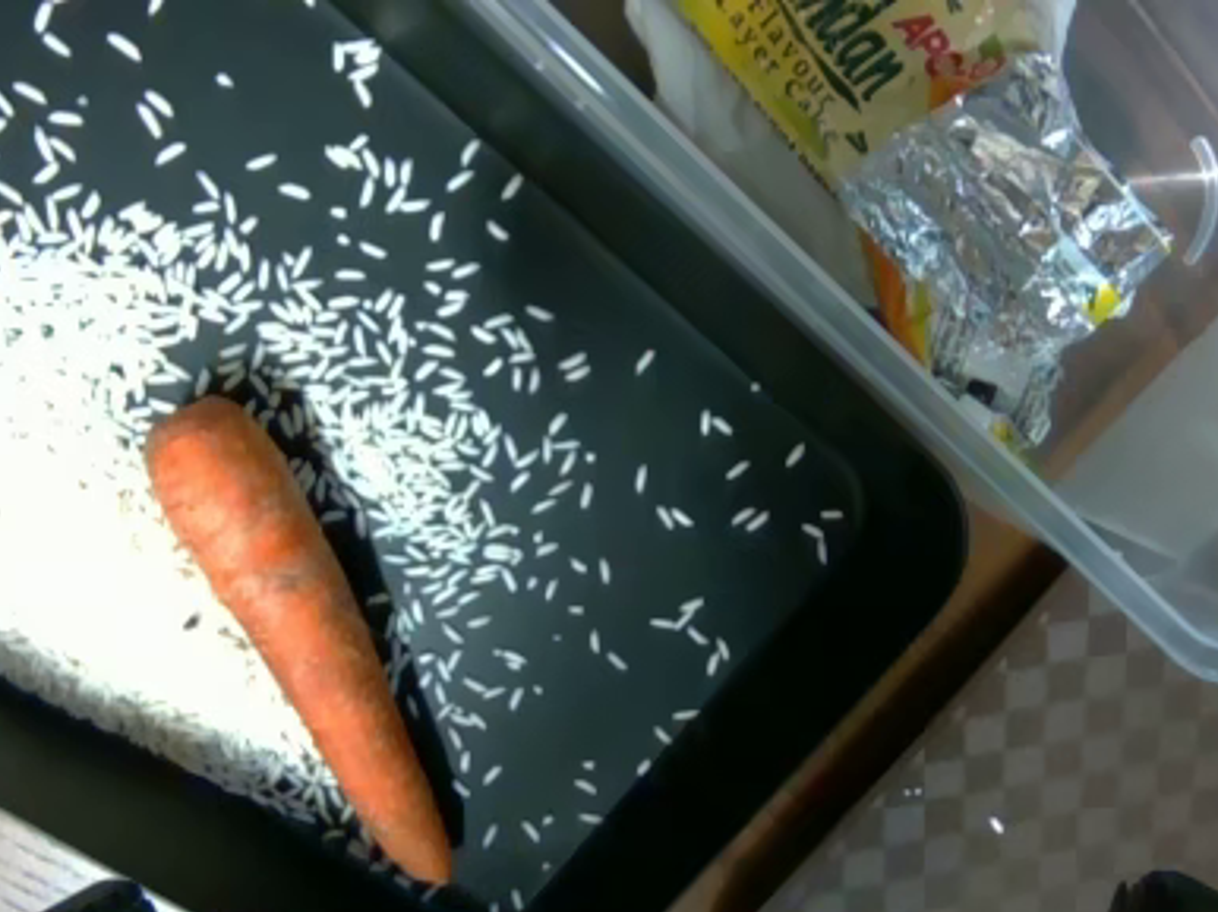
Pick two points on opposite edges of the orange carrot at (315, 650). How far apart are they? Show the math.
Physical span: about 13.3 cm
Endpoints: (183, 412), (444, 881)
Span in pixels = sqrt((444 - 183)^2 + (881 - 412)^2) = 537 px
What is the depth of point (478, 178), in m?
0.23
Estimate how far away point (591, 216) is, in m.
0.24
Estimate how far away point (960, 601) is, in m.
0.29
